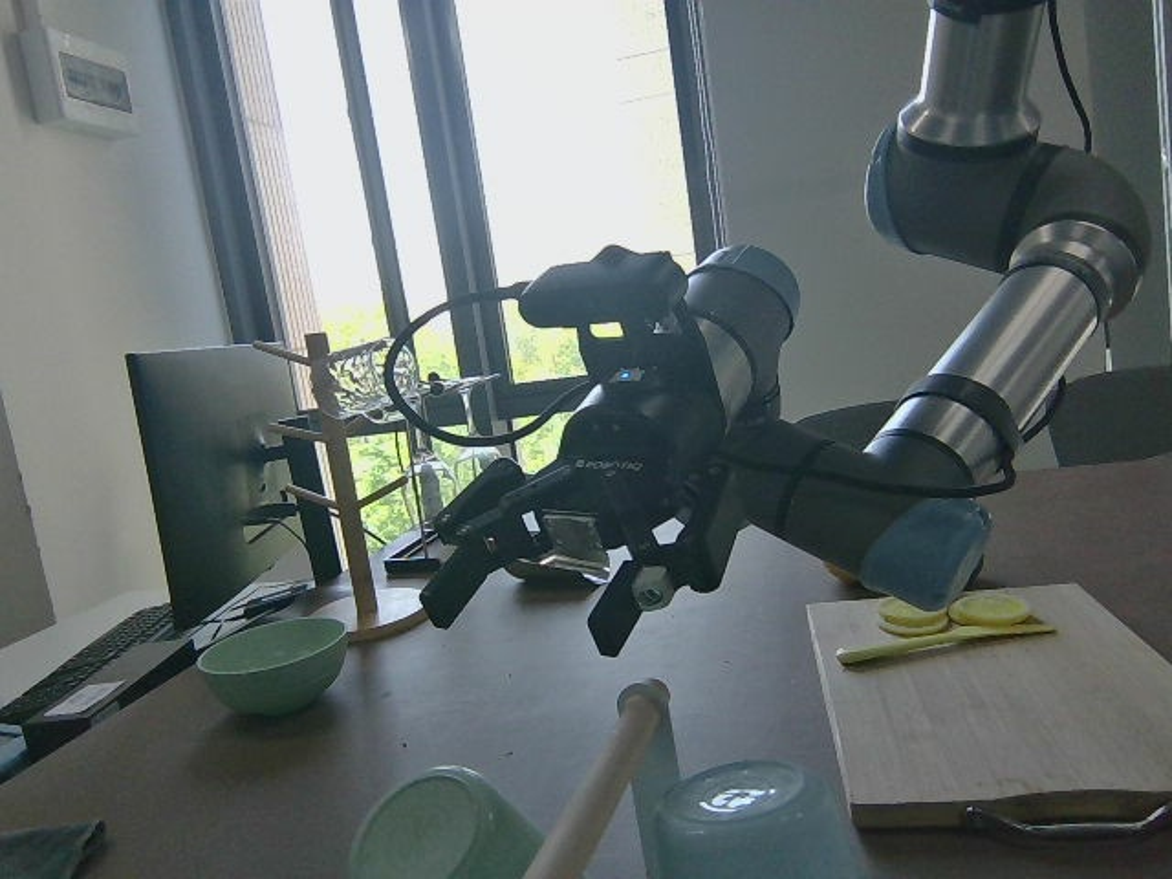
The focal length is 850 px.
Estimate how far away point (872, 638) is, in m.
0.71
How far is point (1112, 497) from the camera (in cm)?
104.4
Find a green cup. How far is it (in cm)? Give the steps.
Position in the image: (445, 824)
Edge pixels: (363, 823), (528, 823)
Apparent span = 528 - 363 = 165 px
True span ≈ 5.5 cm
Depth = focal length * true span / apparent span = 850 * 5.5 / 165 = 28.3 cm
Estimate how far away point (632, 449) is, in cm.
43.3
